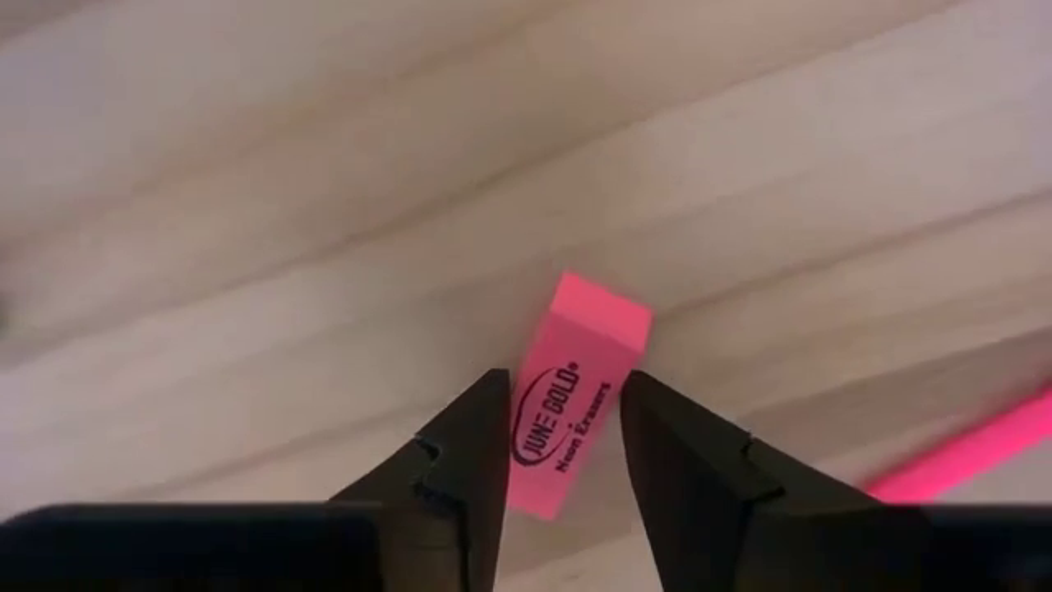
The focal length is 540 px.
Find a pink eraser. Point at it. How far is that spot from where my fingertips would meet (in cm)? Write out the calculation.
Where the fingertips would meet: pixel (573, 390), depth ≈ 10.9 cm
Pink eraser: pixel (589, 342), depth ≈ 9.7 cm
Ahead = object depth − fingertip depth = 9.7 − 10.9 = -1.2 cm
Right of the fingertips ≈ 0.2 cm
Down from the fingertips ≈ -1.1 cm
Straight-line distance = √(ahead² + right² + down²) = √((-1.2)² + 0.2² + (-1.1)²) = 1.6 cm
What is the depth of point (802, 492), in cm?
6.1
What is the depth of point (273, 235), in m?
0.103
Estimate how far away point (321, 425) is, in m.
0.115
